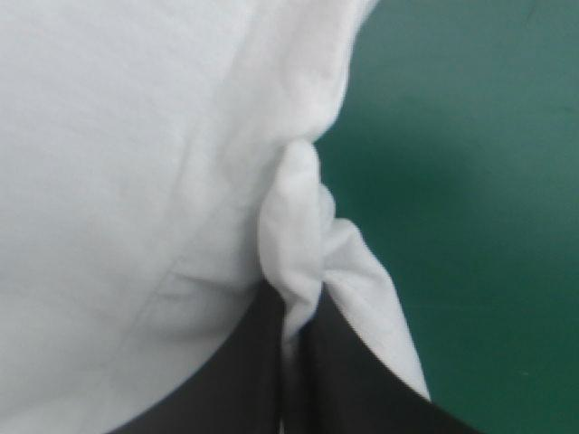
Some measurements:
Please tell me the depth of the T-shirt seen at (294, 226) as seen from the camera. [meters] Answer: 0.098 m
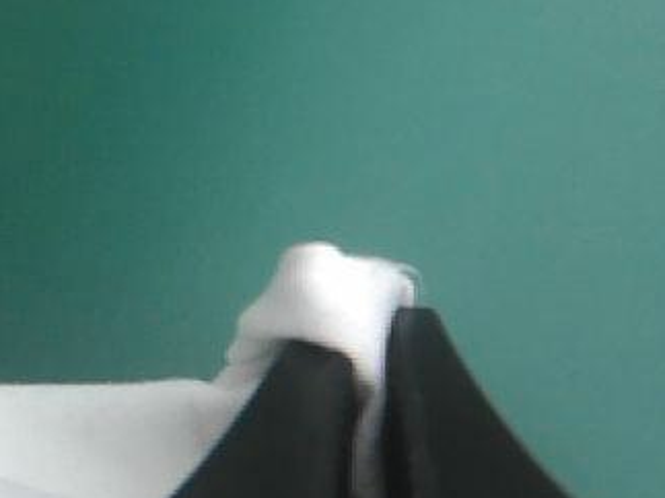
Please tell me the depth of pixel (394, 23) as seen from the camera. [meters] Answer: 0.304 m
